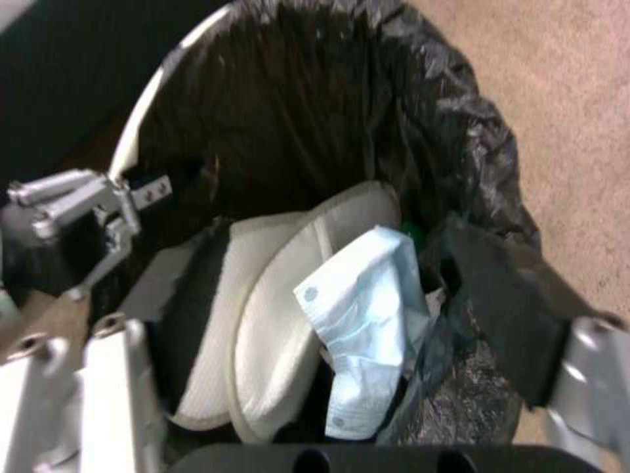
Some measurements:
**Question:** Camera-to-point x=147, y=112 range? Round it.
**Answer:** From the lens, point x=147, y=112 is about 21 centimeters away.

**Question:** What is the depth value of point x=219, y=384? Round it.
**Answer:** Along the camera's viewing axis, point x=219, y=384 is 23 centimeters out.

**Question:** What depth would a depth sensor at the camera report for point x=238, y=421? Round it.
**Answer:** Seen from the camera, point x=238, y=421 lies at a depth of 23 centimeters.

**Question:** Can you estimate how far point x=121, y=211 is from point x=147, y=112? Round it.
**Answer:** As the crow flies, point x=147, y=112 to point x=121, y=211 is 5 centimeters.

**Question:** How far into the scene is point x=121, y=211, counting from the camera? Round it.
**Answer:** The distance from the camera to point x=121, y=211 is 20 centimeters.

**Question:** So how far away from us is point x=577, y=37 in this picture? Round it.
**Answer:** Point x=577, y=37 has a depth from the camera of 56 centimeters.

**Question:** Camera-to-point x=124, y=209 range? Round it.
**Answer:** Point x=124, y=209 sits 20 centimeters from the camera.

